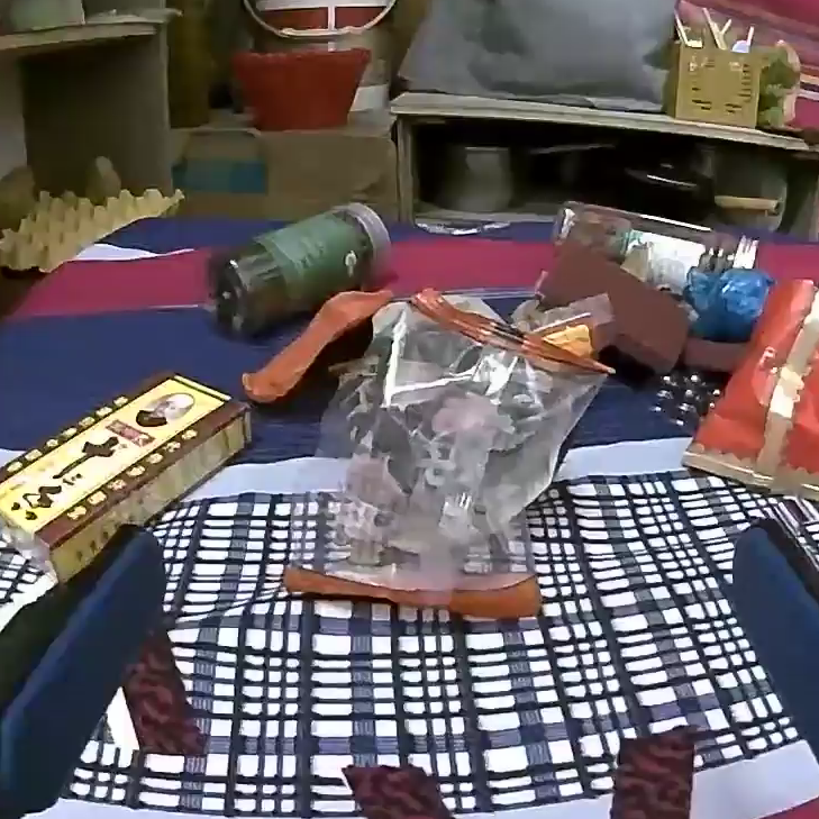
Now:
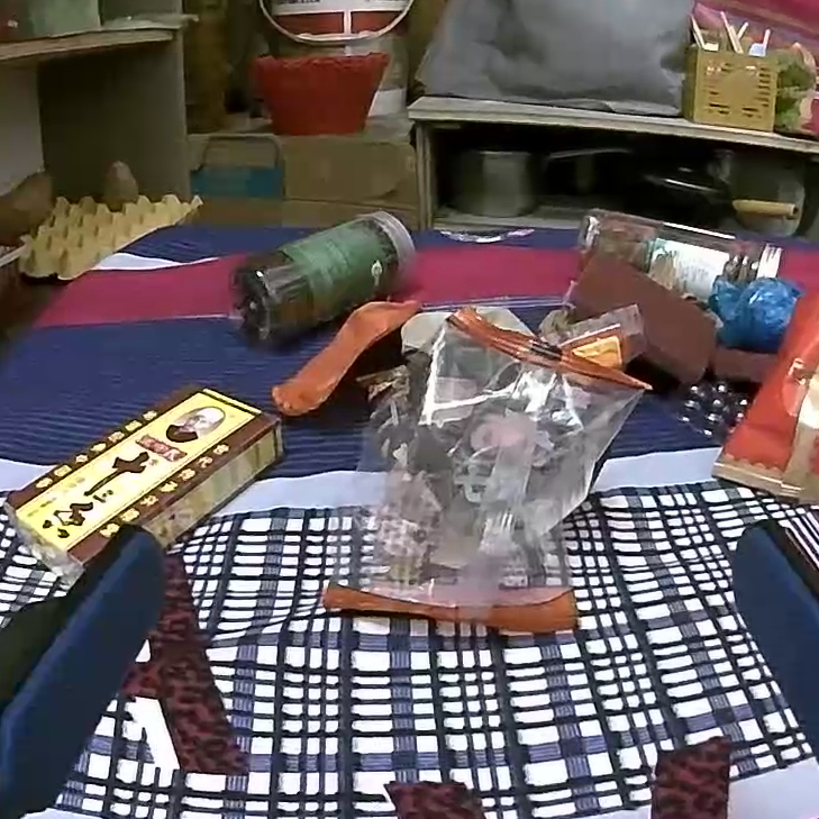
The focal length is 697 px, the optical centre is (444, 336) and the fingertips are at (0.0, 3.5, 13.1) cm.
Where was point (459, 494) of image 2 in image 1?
[421, 477]
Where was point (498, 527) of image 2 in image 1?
[456, 509]
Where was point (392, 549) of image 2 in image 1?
[352, 532]
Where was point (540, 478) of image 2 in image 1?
[502, 462]
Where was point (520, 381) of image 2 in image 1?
[481, 364]
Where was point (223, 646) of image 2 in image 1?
[185, 628]
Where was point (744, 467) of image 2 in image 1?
[715, 456]
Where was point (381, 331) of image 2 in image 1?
[352, 320]
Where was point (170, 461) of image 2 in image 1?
[138, 445]
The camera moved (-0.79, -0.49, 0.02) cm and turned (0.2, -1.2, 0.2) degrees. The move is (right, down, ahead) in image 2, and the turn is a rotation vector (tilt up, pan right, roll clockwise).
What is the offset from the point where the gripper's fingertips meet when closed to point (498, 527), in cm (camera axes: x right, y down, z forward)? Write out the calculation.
Match in image 1: (456, 509)
Lens distortion: small
With the camera's turn undone = (456, 509) rotated by (-0.2, 1.2, -0.2) degrees = (471, 512)
Disparity in x = 471 − 498 = -27 px
Pixels from centre = 471 − 444 = 27 px
Depth = (focal length × move right − pixels from centre × move ahead) ÷ disparity = (697 × (-0.79) − 27 × 0.02) ÷ (-27) = (-550.63 − 0.54) ÷ (-27) = -551.17 ÷ (-27) = 20.4 cm
Right of the camera ≈ 1.6 cm
Down from the camera ≈ 5.8 cm
From the fingertips = (right, down, depth) − fingertips = (1.6, 5.8, 20.4) − (0.0, 3.5, 13.1) = (1.6, 2.3, 7.3) cm
Would the fingertips close on that exact spot? no
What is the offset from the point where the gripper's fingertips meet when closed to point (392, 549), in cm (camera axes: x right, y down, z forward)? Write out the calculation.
Match in image 1: (352, 532)
Lens distortion: small
With the camera's turn undone = (352, 532) rotated by (-0.2, 1.2, -0.2) degrees = (367, 534)
Disparity in x = 367 − 392 = -25 px
Pixels from centre = 367 − 444 = -77 px
Depth = (focal length × move right − pixels from centre × move ahead) ÷ disparity = (697 × (-0.79) − (-77) × 0.02) ÷ (-25) = (-550.63 − (-1.54)) ÷ (-25) = -549.09 ÷ (-25) = 22.0 cm
Right of the camera ≈ -1.7 cm
Down from the camera ≈ 7.0 cm
From the fingertips = (right, down, depth) − fingertips = (-1.7, 7.0, 22.0) − (0.0, 3.5, 13.1) = (-1.7, 3.5, 8.9) cm
Would the fingertips close on that exact spot? no
